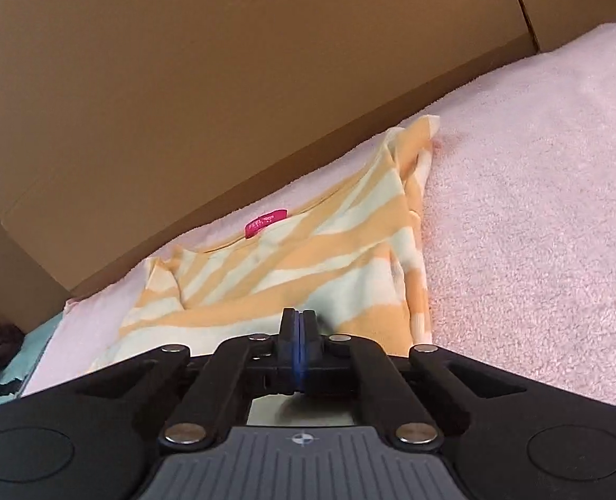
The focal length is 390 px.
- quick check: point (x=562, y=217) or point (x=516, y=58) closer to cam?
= point (x=562, y=217)
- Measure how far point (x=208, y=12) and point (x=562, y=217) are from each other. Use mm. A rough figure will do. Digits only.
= 309
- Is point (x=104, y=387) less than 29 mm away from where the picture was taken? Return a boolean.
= False
